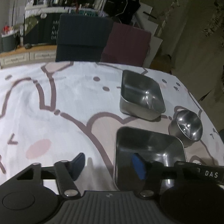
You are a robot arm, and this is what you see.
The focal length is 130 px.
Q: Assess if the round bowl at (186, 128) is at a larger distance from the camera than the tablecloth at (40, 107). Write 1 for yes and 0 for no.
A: 1
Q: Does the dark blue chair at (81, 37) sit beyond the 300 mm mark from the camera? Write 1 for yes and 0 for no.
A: 1
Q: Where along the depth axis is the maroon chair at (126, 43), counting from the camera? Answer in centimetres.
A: 162.0 cm.
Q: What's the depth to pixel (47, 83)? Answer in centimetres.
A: 28.7 cm.
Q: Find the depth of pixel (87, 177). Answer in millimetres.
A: 176 mm.
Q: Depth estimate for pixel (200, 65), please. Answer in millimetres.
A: 1942 mm.
